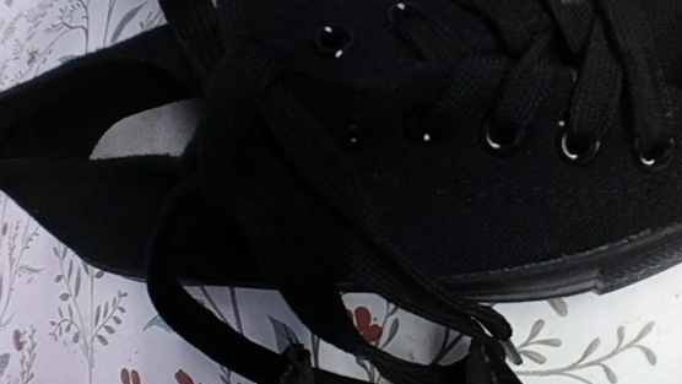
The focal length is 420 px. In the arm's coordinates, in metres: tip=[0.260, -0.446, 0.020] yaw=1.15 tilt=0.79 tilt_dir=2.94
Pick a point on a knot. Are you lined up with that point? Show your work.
Knot: at (241, 80)
Where the gripper would land if it went straight down: (398, 355)
Gap right in the picture ~ -0.013 m
Gap up in the picture ~ 0.051 m
Picture right, in the arm's axes = (cos(yaw), sin(yaw)) = (cos(1.15), sin(1.15)) = (0.408, 0.913)
Picture up, in the arm's axes = (-sin(yaw), cos(yaw)) = (-0.913, 0.408)
Move = gap right * picture right + gap up * picture up = -0.013 * (0.408, 0.913) + 0.051 * (-0.913, 0.408) = (-0.052, 0.009) m
New position = tip + move = (0.260, -0.446) + (-0.052, 0.009) = (0.208, -0.437) m
Length of the move = sqrt((-0.052)**2 + 0.009**2) = 0.053 m
Lined up (within 0.02 m)? 0.053 >= 0.02, so no
